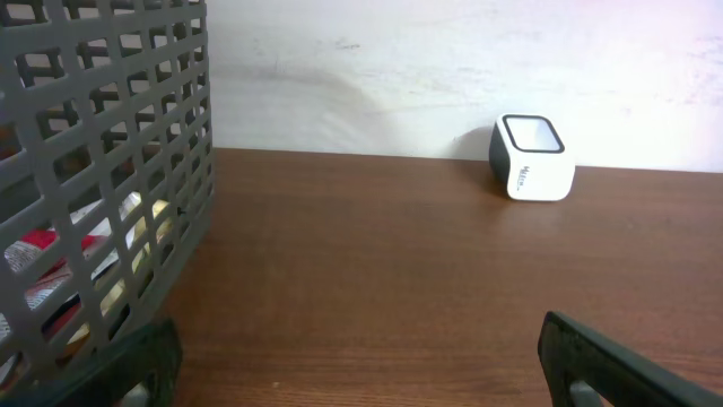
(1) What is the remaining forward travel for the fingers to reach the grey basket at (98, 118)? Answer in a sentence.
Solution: To be level with the grey basket at (98, 118), the gripper must still advance 117 millimeters.
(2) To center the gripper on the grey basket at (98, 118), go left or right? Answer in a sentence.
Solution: To grasp the grey basket at (98, 118), the jaws have to slide left.
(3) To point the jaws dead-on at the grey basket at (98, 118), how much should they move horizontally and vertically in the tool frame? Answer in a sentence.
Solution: To line the gripper up with the grey basket at (98, 118) in its own frame, it should move 136 millimeters to the left and 29 millimeters up.
